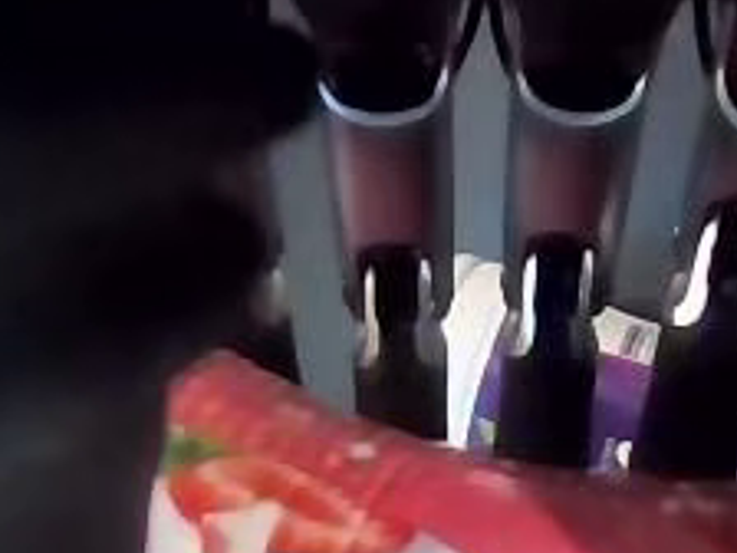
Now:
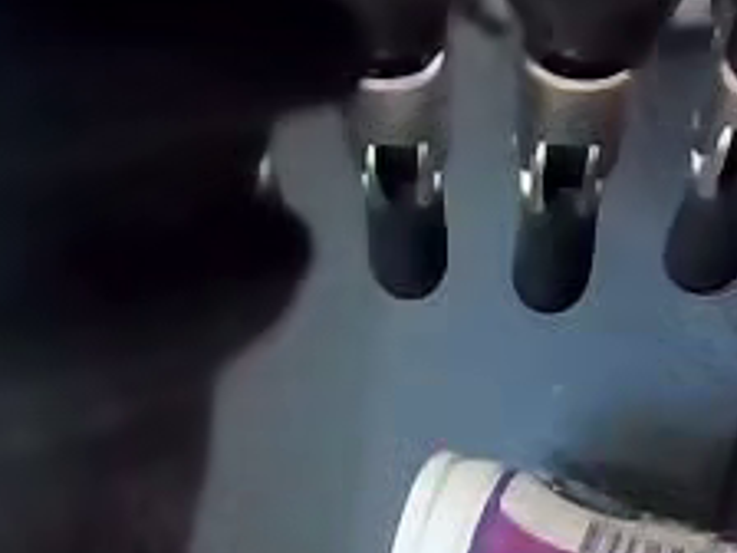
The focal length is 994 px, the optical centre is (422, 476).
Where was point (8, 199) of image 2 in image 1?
on the gripper
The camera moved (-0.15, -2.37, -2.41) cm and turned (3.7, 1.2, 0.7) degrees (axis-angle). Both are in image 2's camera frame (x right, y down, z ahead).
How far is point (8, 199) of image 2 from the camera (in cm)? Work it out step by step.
Same point in image 1: it moves with the camera, so can't triangulate
Estimated depth ≈ 4.8 cm
